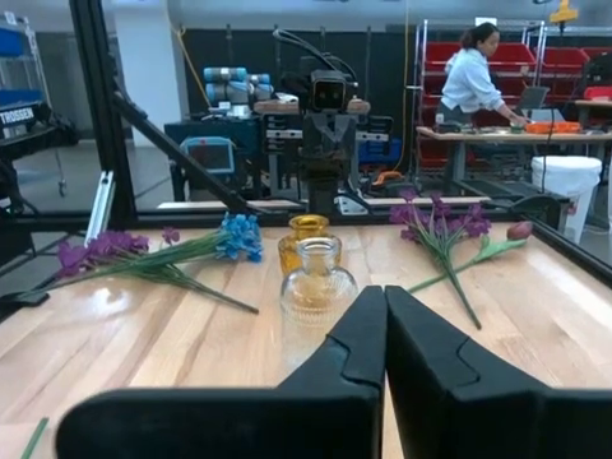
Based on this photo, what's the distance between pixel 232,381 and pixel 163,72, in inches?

216.8

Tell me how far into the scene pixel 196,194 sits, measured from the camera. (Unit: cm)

297.7

